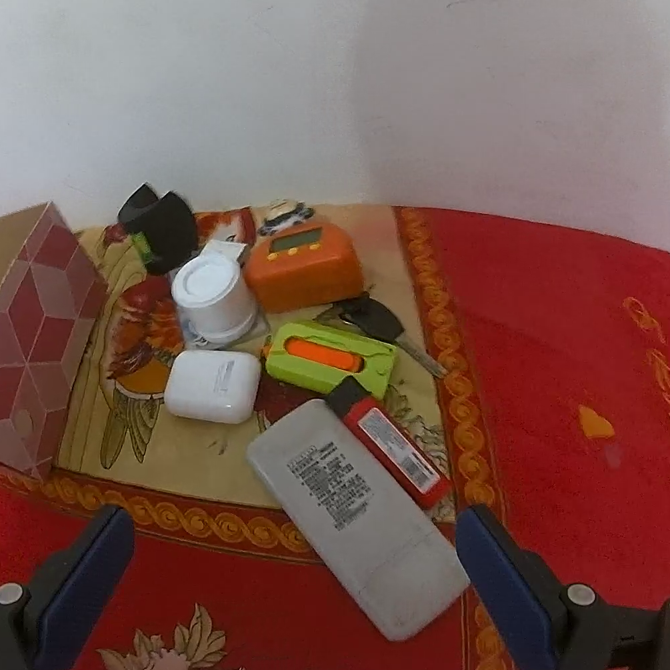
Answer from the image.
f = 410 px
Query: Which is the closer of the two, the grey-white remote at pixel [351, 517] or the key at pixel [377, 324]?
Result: grey-white remote
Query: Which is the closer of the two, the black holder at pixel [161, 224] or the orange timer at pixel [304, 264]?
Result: orange timer
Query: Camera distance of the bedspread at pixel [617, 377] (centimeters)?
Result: 23.1
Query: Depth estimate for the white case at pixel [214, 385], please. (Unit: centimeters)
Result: 24.3
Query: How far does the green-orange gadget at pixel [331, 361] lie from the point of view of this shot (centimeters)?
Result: 24.5
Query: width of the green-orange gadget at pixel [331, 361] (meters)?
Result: 0.040
